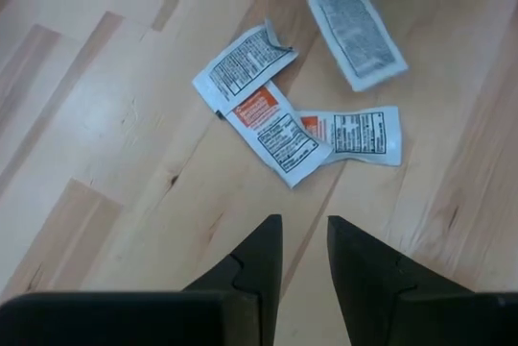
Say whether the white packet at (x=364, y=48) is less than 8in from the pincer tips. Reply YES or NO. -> YES.
